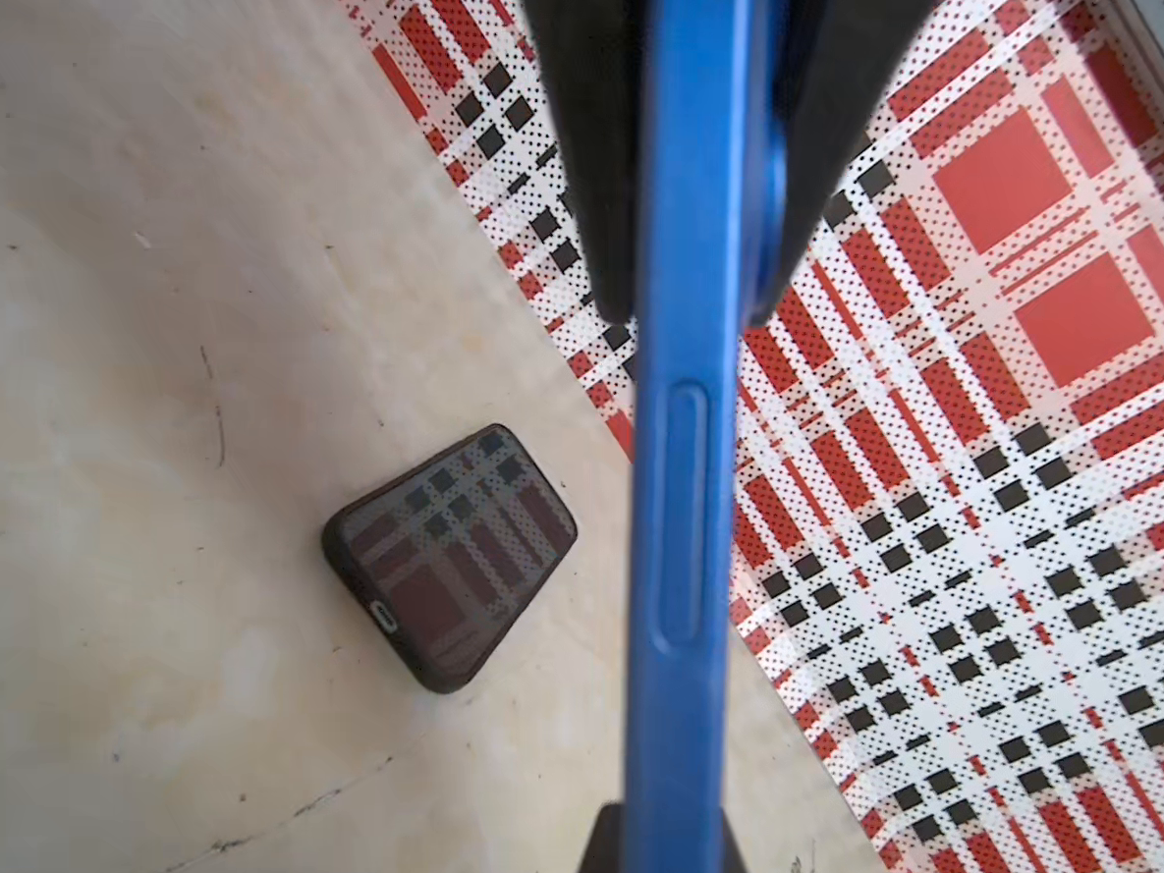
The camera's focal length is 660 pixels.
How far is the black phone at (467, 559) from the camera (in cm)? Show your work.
Actual size ≈ 7.4 cm
Edges: (402, 473), (515, 621)
Size in the image = √((515 - 402)² + (621 - 473)²) = 186 px
Distance from the camera = focal length · actual size / size in the image = 660 · 7.4 / 186 = 26.3 cm
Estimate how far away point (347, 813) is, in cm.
18.4
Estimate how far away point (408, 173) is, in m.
0.456
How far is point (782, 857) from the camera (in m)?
0.394
